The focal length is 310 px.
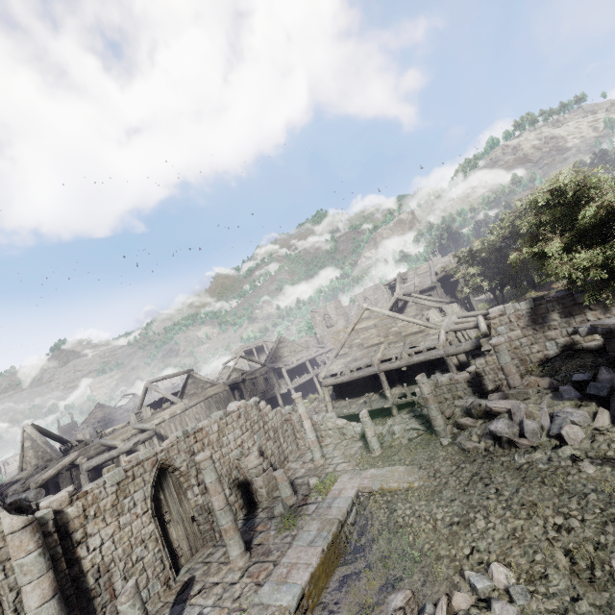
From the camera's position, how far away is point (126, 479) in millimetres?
11148

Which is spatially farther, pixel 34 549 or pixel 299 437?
pixel 299 437

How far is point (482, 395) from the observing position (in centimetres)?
1520

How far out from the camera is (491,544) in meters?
7.99

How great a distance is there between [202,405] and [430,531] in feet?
78.2

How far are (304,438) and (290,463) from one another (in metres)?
2.13

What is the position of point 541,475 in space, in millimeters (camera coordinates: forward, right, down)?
(9047, 6884, 4933)

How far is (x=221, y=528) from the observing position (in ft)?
35.8

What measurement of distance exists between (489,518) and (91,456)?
77.2ft

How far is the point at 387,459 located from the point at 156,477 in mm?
9964

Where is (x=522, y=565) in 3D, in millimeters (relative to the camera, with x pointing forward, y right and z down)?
(7172, 5009, 6018)

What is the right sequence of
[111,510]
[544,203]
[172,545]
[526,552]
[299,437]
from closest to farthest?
[526,552] → [111,510] → [172,545] → [544,203] → [299,437]

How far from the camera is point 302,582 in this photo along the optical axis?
8.62m

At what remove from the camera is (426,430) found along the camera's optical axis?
49.6ft

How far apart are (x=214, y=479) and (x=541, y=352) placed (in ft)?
49.5

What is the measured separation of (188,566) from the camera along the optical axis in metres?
11.8

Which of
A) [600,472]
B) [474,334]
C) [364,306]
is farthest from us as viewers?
[474,334]

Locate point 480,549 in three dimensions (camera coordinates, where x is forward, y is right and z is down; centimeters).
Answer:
(802, 452, 630)

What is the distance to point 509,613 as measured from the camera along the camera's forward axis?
249 inches

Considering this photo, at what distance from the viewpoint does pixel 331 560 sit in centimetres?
979

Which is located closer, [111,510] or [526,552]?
[526,552]

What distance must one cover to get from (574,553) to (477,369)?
31.1 feet

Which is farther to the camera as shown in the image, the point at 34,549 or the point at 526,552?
the point at 34,549
